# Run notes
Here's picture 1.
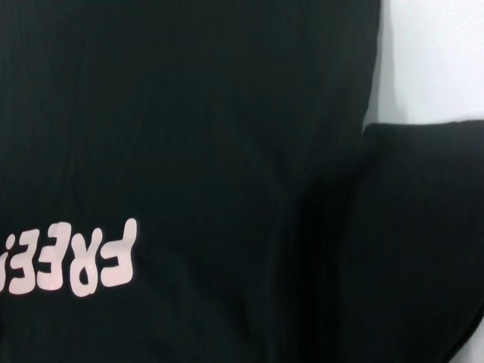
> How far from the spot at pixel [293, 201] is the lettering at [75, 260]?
Straight line: 0.188 metres.
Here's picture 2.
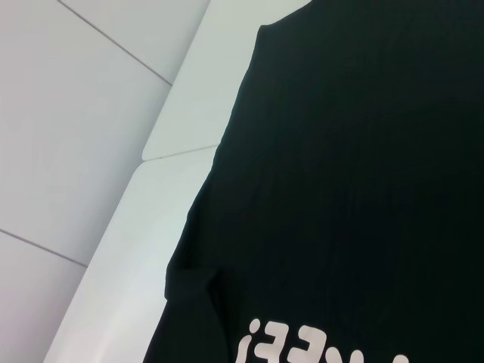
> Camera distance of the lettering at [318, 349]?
It's roughly 0.366 metres from the lens.
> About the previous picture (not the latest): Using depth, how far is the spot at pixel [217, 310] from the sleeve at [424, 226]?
About 0.126 metres.
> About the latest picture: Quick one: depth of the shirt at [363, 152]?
Somewhere near 0.433 metres.
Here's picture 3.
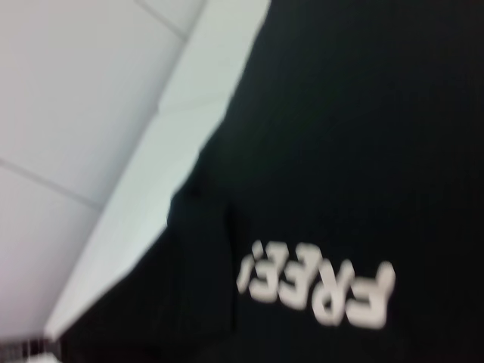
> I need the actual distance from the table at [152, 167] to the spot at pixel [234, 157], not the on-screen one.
Roughly 0.232 metres.
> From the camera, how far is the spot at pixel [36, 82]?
0.790 metres from the camera.
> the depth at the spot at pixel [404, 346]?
Close to 0.306 metres.
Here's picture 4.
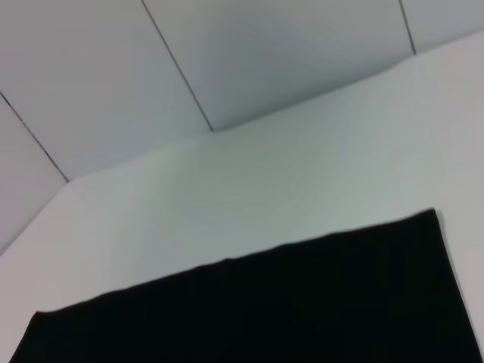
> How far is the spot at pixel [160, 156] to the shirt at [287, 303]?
Around 0.551 metres.
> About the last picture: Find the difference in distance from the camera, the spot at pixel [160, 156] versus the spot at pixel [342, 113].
By about 0.192 metres.
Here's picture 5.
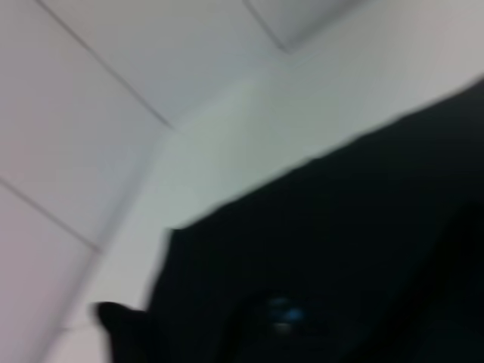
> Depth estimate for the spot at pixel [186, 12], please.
The spot at pixel [186, 12] sits about 0.645 metres away.
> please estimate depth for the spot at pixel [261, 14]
It's 0.629 metres away.
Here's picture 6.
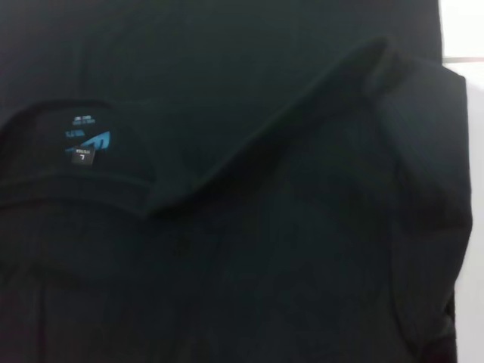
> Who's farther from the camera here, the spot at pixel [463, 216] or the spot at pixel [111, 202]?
The spot at pixel [111, 202] is farther.
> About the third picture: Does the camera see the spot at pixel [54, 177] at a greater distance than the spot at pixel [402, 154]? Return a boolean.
True
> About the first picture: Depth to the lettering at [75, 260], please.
The depth is 0.350 metres.
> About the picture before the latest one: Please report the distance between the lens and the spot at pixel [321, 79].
Looks like 0.530 metres.
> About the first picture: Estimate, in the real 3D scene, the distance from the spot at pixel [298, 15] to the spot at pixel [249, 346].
Estimated: 0.203 metres.
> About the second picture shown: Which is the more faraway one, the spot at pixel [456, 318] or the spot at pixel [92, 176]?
The spot at pixel [92, 176], I'd say.
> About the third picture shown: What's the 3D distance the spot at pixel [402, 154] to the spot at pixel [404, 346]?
About 0.155 metres.
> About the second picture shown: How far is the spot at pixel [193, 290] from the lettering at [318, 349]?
Estimated: 0.193 metres.
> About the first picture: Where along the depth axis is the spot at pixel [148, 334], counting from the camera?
Roughly 0.295 metres.
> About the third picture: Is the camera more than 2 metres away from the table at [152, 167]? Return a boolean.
False
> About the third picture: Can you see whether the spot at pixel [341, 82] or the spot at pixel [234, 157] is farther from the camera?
That's the spot at pixel [234, 157].
